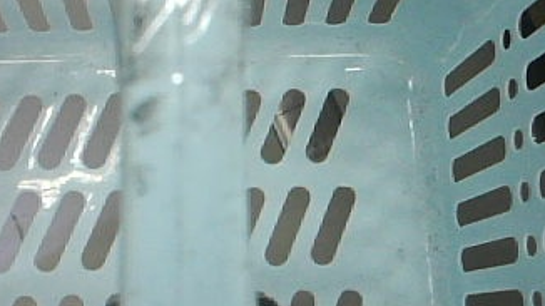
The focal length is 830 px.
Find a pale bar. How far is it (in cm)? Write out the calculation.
Location: (186, 288)
Edge pixels: (122, 187), (245, 183)
Span in the image = sqrt((245 - 122)^2 + (187 - 183)^2) = 123 px
Real span ≈ 1.3 cm
Distance = focal length * real span / span in the image = 830 * 1.3 / 123 = 8.8 cm
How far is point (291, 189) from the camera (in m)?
0.337
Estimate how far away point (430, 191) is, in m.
0.323
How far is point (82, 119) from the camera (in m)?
0.348
